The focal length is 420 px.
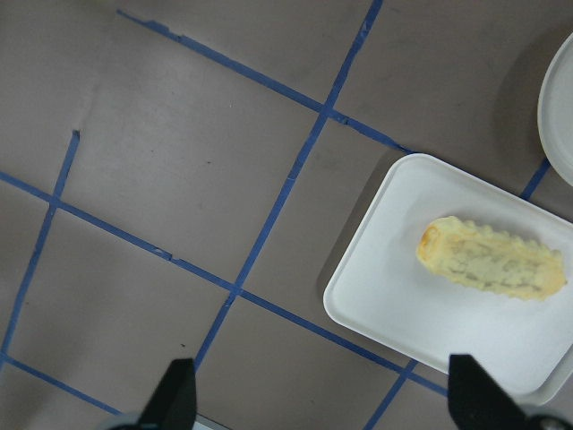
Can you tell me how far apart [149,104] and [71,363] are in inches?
14.32

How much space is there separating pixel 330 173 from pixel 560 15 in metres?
0.273

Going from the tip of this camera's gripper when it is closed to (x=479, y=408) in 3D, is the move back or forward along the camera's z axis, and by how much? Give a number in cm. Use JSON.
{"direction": "back", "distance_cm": 3.9}

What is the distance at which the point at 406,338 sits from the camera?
0.502 meters

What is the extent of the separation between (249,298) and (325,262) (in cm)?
10.5

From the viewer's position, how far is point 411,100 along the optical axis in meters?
0.439

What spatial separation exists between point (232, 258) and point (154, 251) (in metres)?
0.097

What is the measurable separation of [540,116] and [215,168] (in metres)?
0.341

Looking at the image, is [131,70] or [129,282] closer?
[131,70]

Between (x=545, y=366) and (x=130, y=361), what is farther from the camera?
(x=130, y=361)

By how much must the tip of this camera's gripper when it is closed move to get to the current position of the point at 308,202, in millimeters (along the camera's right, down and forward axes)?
(11, -73, 315)

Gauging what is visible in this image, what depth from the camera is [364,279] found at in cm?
48.9

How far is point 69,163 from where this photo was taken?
1.616 feet

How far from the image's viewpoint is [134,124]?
1.552ft

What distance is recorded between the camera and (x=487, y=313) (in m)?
0.485

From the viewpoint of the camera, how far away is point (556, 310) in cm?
47.6

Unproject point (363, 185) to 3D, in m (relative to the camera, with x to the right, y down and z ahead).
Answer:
(0.084, -0.033, 0.465)

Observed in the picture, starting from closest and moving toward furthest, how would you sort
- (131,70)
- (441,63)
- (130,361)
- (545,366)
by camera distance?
1. (441,63)
2. (131,70)
3. (545,366)
4. (130,361)

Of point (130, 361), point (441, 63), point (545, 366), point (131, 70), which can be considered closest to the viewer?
point (441, 63)

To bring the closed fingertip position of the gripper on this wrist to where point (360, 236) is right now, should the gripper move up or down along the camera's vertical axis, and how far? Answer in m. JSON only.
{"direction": "up", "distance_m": 0.034}

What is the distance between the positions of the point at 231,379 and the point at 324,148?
1.048ft

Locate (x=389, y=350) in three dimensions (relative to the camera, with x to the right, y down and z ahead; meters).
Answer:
(0.123, 0.166, 0.510)

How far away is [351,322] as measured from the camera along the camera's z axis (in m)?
0.501

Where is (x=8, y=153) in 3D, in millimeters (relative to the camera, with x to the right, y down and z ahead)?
(-336, -74, 497)

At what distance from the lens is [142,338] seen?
1.769 ft

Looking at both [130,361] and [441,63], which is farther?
[130,361]

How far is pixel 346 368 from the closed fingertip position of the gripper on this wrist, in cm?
39.0
